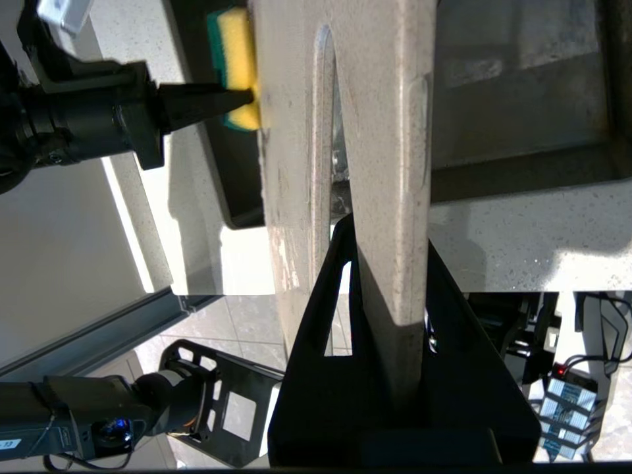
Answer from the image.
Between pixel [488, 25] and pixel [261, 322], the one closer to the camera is pixel [488, 25].
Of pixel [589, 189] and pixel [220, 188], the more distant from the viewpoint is pixel [220, 188].
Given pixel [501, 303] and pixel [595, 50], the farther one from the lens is pixel [501, 303].
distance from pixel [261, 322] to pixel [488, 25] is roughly 68.7 in
